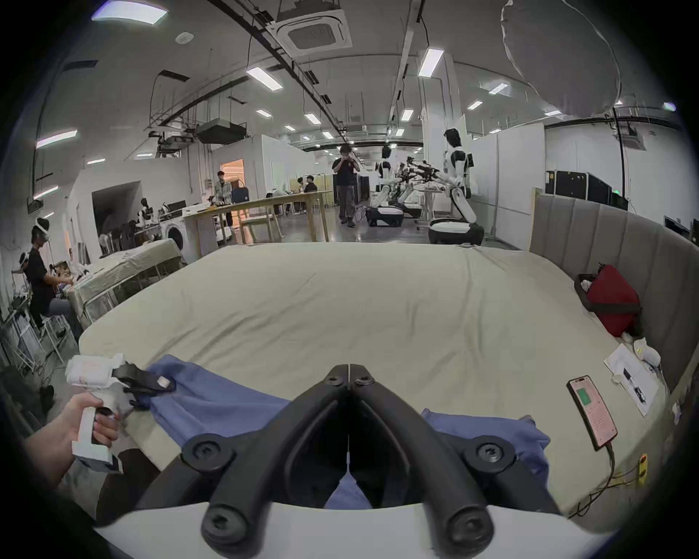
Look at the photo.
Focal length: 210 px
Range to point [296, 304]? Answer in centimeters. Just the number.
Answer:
54.4
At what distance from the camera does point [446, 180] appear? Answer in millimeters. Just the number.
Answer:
2012
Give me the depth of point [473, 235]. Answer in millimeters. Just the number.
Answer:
2167
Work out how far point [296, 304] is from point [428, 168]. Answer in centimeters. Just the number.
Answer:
221.7
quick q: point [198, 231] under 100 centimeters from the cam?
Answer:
no
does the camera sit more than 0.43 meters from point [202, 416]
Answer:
no
